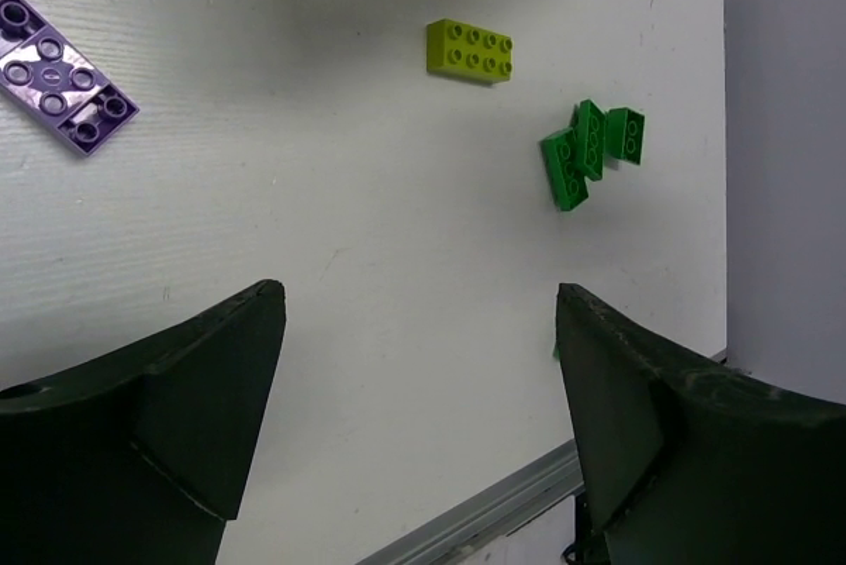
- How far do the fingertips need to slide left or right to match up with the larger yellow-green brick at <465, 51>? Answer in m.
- right by 0.023 meters
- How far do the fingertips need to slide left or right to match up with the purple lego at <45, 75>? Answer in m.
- left by 0.159 meters
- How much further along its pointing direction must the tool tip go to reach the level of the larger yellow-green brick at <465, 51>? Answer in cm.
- approx. 25.1 centimeters
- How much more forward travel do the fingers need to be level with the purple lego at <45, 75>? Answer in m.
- approx. 0.113 meters
